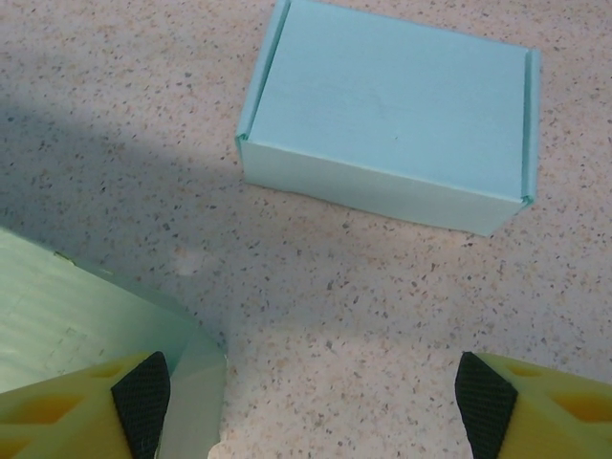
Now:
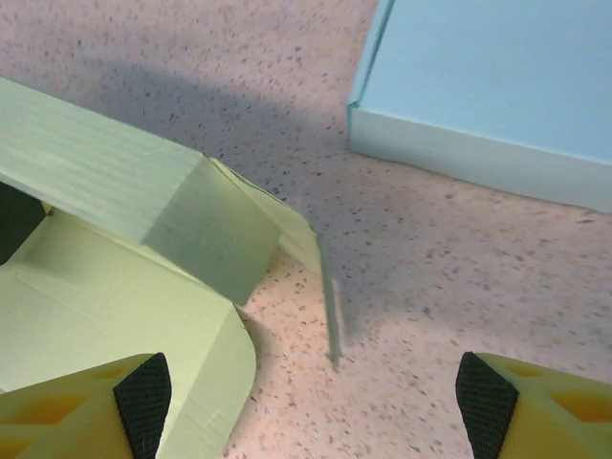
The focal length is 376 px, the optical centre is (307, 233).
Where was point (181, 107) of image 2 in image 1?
[53, 135]
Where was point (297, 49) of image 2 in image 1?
[188, 75]
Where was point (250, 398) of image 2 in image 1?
out of view
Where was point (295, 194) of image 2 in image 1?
[187, 229]
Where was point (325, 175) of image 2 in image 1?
[220, 208]
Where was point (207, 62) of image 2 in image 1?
[86, 85]
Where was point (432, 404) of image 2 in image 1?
[339, 443]
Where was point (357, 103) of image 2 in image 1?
[246, 135]
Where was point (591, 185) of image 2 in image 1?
[469, 212]
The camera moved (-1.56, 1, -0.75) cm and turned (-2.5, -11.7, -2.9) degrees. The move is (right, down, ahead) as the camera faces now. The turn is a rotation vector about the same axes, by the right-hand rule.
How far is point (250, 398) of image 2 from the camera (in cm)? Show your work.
Same point in image 1: out of view, so can't triangulate
Estimated depth ≈ 20.0 cm
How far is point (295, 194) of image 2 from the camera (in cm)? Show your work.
Same point in image 1: (187, 229)
Lens distortion: small
Without the rotation = (187, 229) rotated by (2.5, 11.7, 2.9) degrees = (268, 209)
Shift in x = 268 - 295 = -27 px
Pixels from centre = 268 - 307 = -39 px
Depth = (focal length * move right - pixels from centre * move ahead) / shift = (376 * (-1.56) - (-39) * (-0.75)) / (-27) = (-586.56 - 29.25) / (-27) = -615.81 / (-27) = 22.8 cm
